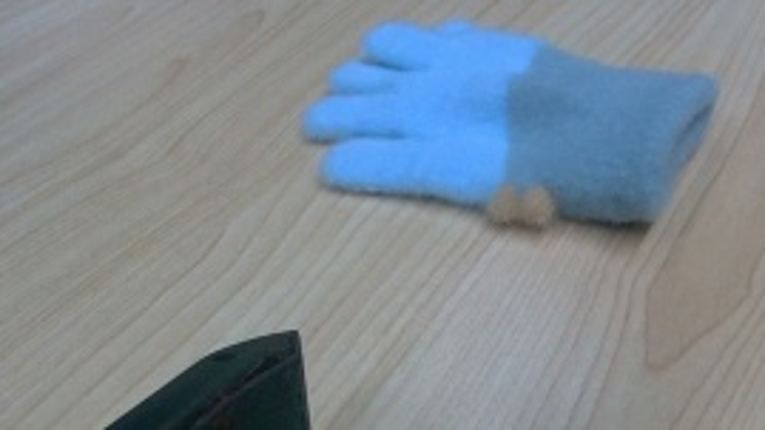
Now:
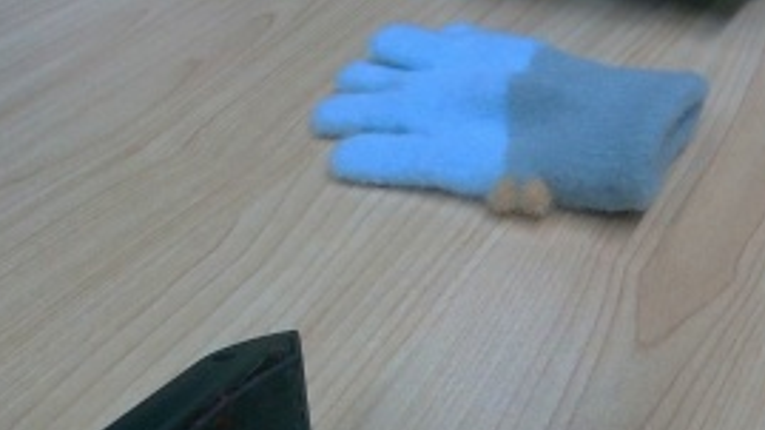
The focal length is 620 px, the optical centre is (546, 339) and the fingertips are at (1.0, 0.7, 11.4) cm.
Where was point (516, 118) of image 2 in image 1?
[516, 122]
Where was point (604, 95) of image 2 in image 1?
[608, 98]
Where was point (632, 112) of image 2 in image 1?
[639, 117]
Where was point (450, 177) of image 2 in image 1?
[448, 185]
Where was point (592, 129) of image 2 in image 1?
[597, 135]
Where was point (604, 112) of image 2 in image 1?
[610, 116]
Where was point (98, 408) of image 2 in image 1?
[81, 427]
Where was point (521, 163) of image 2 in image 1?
[523, 171]
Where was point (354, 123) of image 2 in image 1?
[346, 128]
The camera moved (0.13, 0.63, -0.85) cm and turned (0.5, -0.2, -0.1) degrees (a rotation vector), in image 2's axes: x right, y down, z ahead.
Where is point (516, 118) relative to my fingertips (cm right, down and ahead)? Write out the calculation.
Match in image 1: (516, 122)
Lens distortion: small, but the shift is too small to rely on once the turn is undone
Depth ≈ 19.0 cm
Right of the camera = (x − centre x) × depth ÷ focal length = (516 − 546) × 19.0 ÷ 620 = -0.9 cm
Down from the camera = (y − centre y) × depth ÷ focal length = (118 − 339) × 19.0 ÷ 620 = -6.8 cm
Offset = (right, down, depth) − fingertips = (-0.9, -6.8, 19.0) − (1.0, 0.7, 11.4) = (-1.9, -7.5, 7.6) cm
Would closing now pinch that exact spot? no
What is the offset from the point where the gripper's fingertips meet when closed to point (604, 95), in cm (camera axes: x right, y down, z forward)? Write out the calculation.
Match in image 1: (608, 98)
Lens distortion: small
Corrected for the turn = (608, 98) rotated by (-0.5, 0.2, 0.1) degrees = (610, 104)
Shift in y = 104 − 95 = 9 px, too small to triangulate
Depth ≈ 18.7 cm
Right of the camera = (x − centre x) × depth ÷ focal length = (604 − 546) × 18.7 ÷ 620 = 1.7 cm
Down from the camera = (y − centre y) × depth ÷ focal length = (95 − 339) × 18.7 ÷ 620 = -7.4 cm
Offset = (right, down, depth) − fingertips = (1.7, -7.4, 18.7) − (1.0, 0.7, 11.4) = (0.7, -8.1, 7.3) cm
Would closing now pinch that exact spot? no
